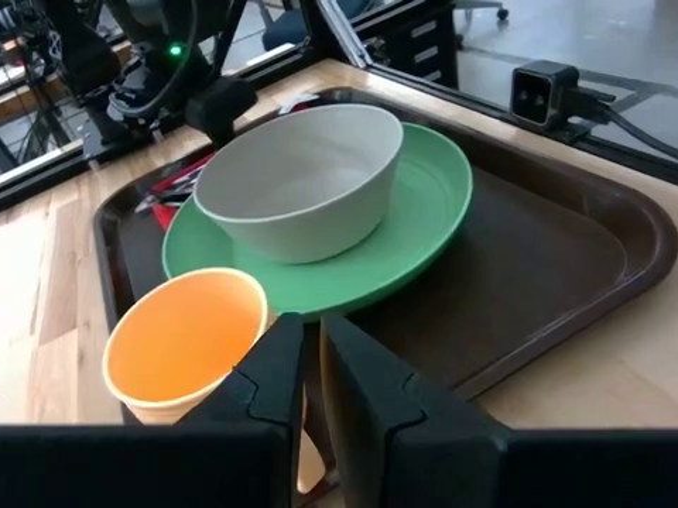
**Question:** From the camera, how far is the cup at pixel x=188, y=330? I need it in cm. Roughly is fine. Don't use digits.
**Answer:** twenty-seven centimetres

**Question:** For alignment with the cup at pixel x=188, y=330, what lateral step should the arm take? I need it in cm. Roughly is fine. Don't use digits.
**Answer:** left six centimetres

